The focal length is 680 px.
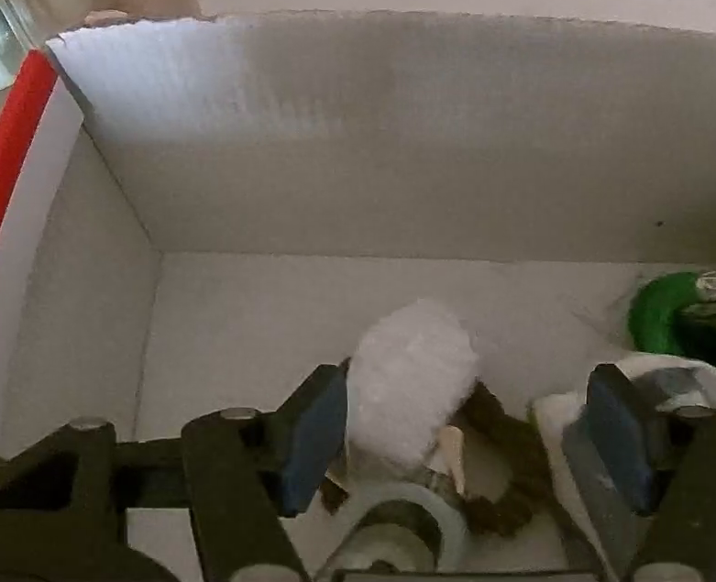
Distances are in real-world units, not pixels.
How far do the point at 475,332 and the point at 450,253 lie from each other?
29 millimetres

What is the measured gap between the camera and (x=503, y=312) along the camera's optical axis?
0.230 m

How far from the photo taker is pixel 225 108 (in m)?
0.178

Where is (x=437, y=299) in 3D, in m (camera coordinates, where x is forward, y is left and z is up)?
(0.234, -0.027, -0.003)

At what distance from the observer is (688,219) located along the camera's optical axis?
0.664ft

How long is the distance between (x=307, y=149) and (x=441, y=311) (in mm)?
59

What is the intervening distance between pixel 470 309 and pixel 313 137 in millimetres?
83

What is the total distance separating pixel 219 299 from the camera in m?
0.241

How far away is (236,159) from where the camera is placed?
197mm

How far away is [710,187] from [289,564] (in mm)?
174

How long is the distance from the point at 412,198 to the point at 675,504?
0.148 metres

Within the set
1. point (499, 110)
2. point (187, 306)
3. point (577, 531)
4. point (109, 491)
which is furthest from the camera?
point (187, 306)

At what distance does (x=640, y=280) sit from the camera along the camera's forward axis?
0.750 feet

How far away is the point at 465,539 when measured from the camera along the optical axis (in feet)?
0.584

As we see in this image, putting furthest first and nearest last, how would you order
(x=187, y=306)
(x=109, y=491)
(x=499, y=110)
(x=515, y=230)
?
(x=187, y=306)
(x=515, y=230)
(x=499, y=110)
(x=109, y=491)

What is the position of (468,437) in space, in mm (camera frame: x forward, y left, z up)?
(204, -32, -45)

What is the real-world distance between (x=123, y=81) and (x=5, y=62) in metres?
0.116

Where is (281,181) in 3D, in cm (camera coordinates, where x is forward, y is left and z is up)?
(20.5, 2.3, 3.2)

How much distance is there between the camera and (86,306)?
0.190m

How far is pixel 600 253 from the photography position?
0.227 m

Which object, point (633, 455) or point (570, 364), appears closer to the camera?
point (633, 455)

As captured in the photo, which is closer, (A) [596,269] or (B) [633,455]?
(B) [633,455]

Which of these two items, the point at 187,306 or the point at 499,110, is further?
the point at 187,306
